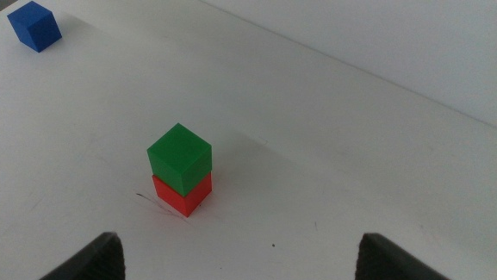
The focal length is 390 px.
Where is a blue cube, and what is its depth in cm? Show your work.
Pixel: (34, 25)
Edge pixels: (18, 37), (53, 16)
Apparent span = √((53 - 18)² + (37 - 16)²) = 41 px
Physical span ≈ 6.7 cm
Depth = focal length · physical span / apparent span = 390 · 6.7 / 41 = 63.7 cm
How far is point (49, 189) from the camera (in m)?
0.51
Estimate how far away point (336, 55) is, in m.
0.65
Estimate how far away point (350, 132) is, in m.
0.57
